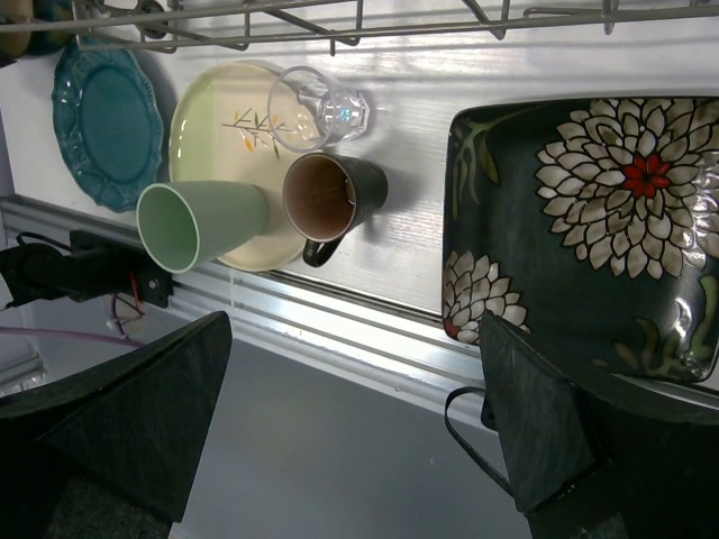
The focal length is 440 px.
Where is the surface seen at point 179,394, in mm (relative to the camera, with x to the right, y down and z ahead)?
(-48, 32, 110)

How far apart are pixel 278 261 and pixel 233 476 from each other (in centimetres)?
34.5

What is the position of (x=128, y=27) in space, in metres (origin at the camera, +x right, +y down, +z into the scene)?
(-0.271, -0.271, 0.492)

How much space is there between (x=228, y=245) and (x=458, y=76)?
9.65 inches

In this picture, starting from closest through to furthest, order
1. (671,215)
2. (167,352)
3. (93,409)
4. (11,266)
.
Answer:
(93,409)
(167,352)
(671,215)
(11,266)

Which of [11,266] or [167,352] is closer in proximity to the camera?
[167,352]

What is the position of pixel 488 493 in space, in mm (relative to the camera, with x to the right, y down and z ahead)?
(117, 222, 429)

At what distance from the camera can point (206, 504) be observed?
2.173 ft

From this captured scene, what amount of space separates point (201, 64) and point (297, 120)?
13.9cm

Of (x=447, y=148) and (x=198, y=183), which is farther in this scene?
(x=198, y=183)

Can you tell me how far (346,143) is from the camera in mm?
406

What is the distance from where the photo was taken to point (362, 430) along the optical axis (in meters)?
0.483

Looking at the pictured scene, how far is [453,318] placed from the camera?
0.377 metres

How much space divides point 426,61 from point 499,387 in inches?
12.03

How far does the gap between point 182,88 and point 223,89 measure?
6.6 centimetres

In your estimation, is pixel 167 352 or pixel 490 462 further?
pixel 490 462

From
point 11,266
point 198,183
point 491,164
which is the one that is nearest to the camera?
point 491,164

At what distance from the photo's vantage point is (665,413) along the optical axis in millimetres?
65

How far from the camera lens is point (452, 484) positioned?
445 millimetres

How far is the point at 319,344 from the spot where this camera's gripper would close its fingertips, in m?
0.340

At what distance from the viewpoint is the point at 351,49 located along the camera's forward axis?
0.381 meters

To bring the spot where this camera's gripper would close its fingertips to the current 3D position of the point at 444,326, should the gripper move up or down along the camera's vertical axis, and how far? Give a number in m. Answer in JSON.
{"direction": "down", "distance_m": 0.032}

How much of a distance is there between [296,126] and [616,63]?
26.6 cm

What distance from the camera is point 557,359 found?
0.100m

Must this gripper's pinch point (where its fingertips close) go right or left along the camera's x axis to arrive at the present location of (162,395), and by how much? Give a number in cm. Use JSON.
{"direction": "left", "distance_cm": 4.2}

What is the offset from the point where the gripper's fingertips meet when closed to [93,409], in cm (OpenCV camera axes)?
(-4.3, 0.6, -7.3)

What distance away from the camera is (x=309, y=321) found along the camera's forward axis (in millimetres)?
479
